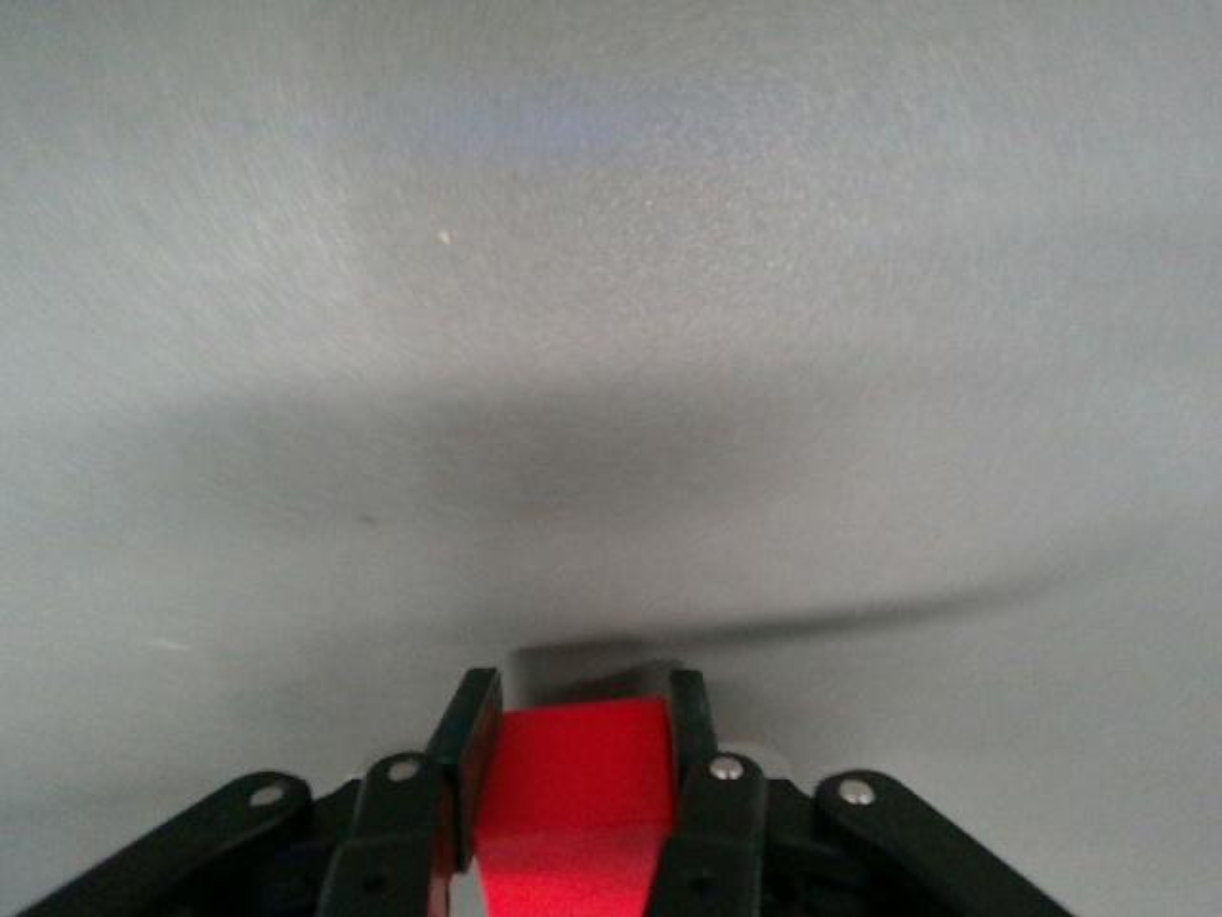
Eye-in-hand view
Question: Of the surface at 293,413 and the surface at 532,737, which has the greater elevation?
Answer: the surface at 532,737

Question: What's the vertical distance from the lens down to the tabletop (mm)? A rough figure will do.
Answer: 146mm

